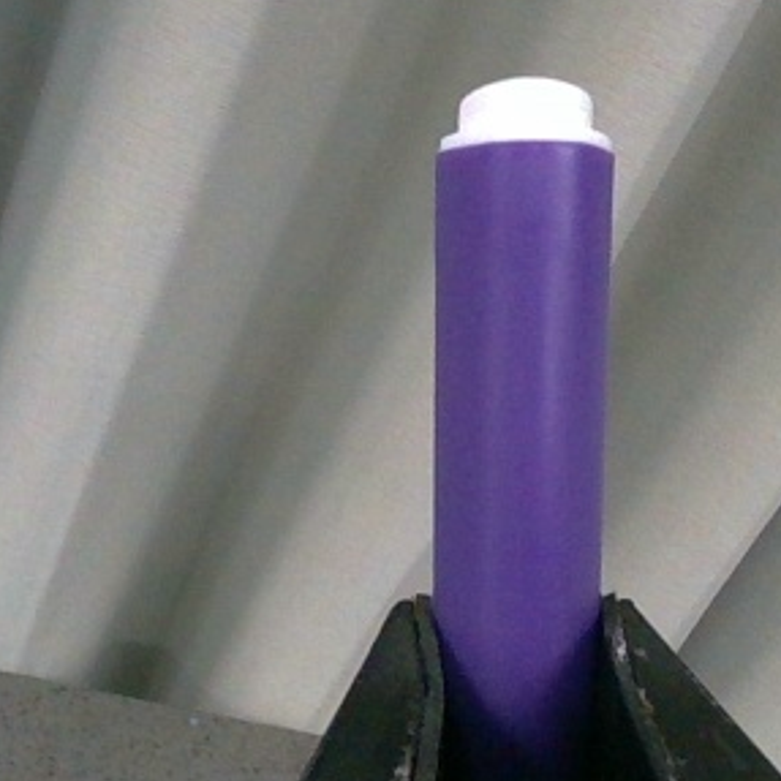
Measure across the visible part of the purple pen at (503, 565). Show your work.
Actual size ~ 1.4 cm
Endpoints: (433, 565), (599, 567)
Apparent size = sqrt((599 - 433)**2 + (567 - 565)**2) = 166 px
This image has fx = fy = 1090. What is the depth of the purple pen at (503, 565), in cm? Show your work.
Depth = focal length * actual size / apparent size = 1090 * 1.4 / 166 = 9.2 cm
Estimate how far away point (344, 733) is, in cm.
7.9
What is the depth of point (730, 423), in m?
0.43
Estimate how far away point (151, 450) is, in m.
0.40
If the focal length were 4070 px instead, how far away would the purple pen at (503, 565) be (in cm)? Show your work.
Depth = focal length * actual size / apparent size = 4070 * 1.4 / 166 = 34.3 cm
